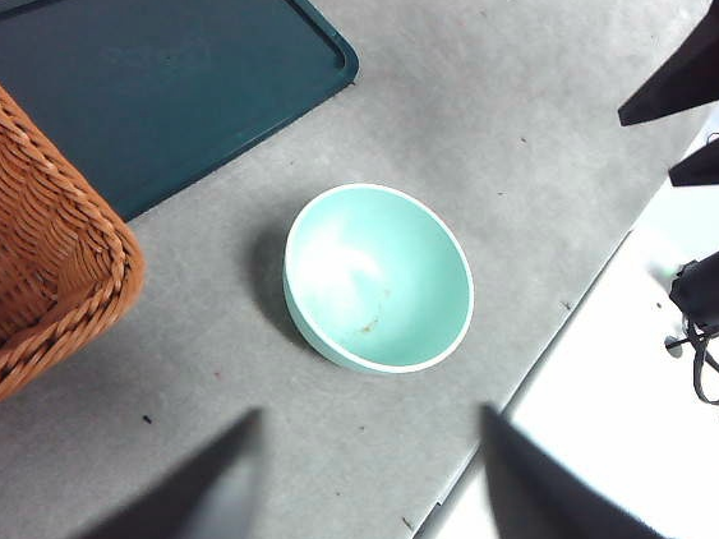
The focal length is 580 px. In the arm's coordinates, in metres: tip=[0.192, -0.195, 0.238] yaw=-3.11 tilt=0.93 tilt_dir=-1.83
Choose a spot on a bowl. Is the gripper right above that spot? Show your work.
Bowl: at (379, 280)
Going straight down, the gripper lands at: (231, 536)
Offset right in the image ≈ 0.083 m
Offset up in the image ≈ 0.165 m
Image right, in the arm's axes = (cos(yaw), sin(yaw)) = (cos(-3.11), sin(-3.11)) = (-1.000, -0.032)
Image up, in the arm's axes = (-sin(yaw), cos(yaw)) = (0.032, -1.000)
Move = offset right × image right + offset up × image up = 0.083 × (-1.000, -0.032) + 0.165 × (0.032, -1.000) = (-0.078, -0.168) m
New position = tip + move = (0.192, -0.195) + (-0.078, -0.168) = (0.114, -0.363) m
Distance to move = √((-0.078)² + (-0.168)²) = 0.185 m
Lined up (within 0.02 m)? 0.185 ≥ 0.02, so no
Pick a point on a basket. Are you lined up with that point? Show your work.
Basket: at (19, 230)
Going straight down, the gripper lands at: (231, 536)
Offset right in the image ≈ -0.128 m
Offset up in the image ≈ 0.137 m
Image right, in the arm's axes = (cos(yaw), sin(yaw)) = (cos(-3.11), sin(-3.11)) = (-1.000, -0.032)
Image up, in the arm's axes = (-sin(yaw), cos(yaw)) = (0.032, -1.000)
Move = offset right × image right + offset up × image up = -0.128 × (-1.000, -0.032) + 0.137 × (0.032, -1.000) = (0.132, -0.133) m
New position = tip + move = (0.192, -0.195) + (0.132, -0.133) = (0.324, -0.328) m
Distance to move = √(0.132² + (-0.133)²) = 0.187 m
Lined up (within 0.02 m)? 0.187 ≥ 0.02, so no
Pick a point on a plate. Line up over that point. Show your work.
Plate: at (148, 78)
Going straight down, the gripper lands at: (231, 536)
Offset right in the image ≈ -0.088 m
Offset up in the image ≈ 0.277 m
Image right, in the arm's axes = (cos(yaw), sin(yaw)) = (cos(-3.11), sin(-3.11)) = (-1.000, -0.032)
Image up, in the arm's axes = (-sin(yaw), cos(yaw)) = (0.032, -1.000)
Move = offset right × image right + offset up × image up = -0.088 × (-1.000, -0.032) + 0.277 × (0.032, -1.000) = (0.097, -0.274) m
New position = tip + move = (0.192, -0.195) + (0.097, -0.274) = (0.289, -0.469) m
Distance to move = √(0.097² + (-0.274)²) = 0.291 m
Lined up before the move (within 0.02 m)? 0.291 ≥ 0.02, so no
